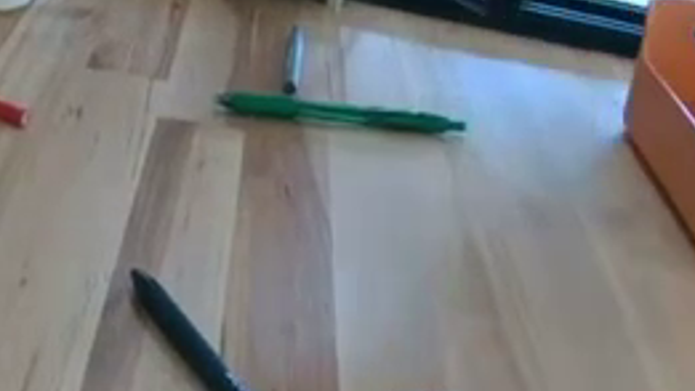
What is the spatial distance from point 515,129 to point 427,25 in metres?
0.145

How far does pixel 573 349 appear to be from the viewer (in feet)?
1.169

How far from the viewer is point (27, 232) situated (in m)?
0.341

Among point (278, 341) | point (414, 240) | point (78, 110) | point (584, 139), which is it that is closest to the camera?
point (278, 341)

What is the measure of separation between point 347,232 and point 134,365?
12.9 centimetres

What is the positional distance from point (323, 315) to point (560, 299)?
114 millimetres

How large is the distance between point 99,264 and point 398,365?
12.2cm

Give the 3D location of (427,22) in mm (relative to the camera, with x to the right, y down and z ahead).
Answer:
(58, -122, 635)

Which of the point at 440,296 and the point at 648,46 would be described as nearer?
the point at 440,296

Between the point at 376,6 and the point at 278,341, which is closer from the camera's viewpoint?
the point at 278,341

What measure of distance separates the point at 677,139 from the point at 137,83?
294 mm

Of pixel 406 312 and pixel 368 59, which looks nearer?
pixel 406 312

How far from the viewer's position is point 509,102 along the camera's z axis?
0.551 metres

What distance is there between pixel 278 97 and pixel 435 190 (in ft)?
0.323

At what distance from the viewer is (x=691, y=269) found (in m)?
0.432

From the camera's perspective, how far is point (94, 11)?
0.525 meters

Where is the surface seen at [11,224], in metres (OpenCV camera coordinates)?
(-0.133, 0.012, 0.344)

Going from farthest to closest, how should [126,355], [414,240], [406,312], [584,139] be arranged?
[584,139], [414,240], [406,312], [126,355]

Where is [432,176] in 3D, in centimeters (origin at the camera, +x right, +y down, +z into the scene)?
(4.4, -0.9, 45.1)

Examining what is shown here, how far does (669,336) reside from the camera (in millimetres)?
379

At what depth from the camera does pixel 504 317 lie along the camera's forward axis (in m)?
0.364

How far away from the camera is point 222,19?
557 millimetres

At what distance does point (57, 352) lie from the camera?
0.291 m
